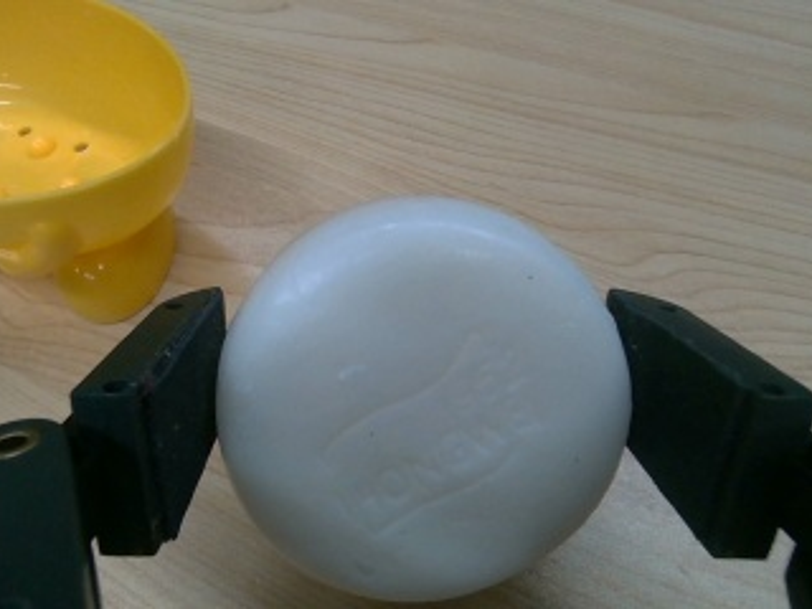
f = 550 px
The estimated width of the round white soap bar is 5.9 centimeters.
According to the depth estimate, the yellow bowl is 16.5 centimeters from the camera.
